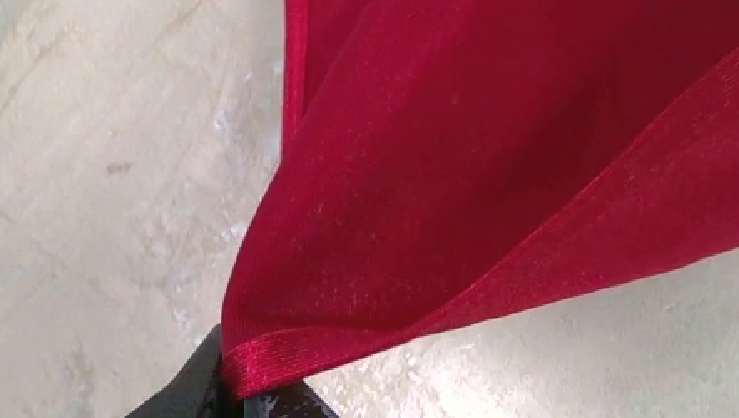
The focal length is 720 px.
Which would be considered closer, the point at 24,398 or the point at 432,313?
the point at 432,313

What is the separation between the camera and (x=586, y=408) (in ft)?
0.809

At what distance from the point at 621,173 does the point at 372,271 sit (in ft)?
0.252

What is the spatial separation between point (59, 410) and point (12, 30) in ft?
0.567

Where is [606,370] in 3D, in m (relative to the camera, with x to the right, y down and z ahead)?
(0.076, 0.053, 0.245)

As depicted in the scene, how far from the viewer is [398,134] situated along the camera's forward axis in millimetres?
216

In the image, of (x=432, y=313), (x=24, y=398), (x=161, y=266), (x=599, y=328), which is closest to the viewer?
(x=432, y=313)

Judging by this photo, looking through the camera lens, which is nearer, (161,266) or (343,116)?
(343,116)

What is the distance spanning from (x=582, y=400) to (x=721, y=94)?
0.344ft

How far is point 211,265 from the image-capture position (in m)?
0.283

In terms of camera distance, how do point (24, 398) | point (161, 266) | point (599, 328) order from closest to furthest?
1. point (599, 328)
2. point (161, 266)
3. point (24, 398)

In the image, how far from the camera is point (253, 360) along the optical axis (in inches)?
4.75

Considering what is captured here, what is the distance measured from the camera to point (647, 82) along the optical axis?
0.746ft

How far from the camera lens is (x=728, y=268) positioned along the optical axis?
23.5cm

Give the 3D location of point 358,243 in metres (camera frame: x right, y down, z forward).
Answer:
(-0.004, 0.010, 0.210)

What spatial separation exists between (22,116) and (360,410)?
197mm

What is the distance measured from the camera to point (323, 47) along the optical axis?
0.257 meters

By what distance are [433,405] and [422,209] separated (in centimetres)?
8.2

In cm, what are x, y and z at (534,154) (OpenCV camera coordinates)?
(4.9, -1.7, 22.6)

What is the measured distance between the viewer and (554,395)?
0.249 metres

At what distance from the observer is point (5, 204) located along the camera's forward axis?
1.022ft

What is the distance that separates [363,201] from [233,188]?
86 millimetres

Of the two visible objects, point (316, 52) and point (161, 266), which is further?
point (161, 266)
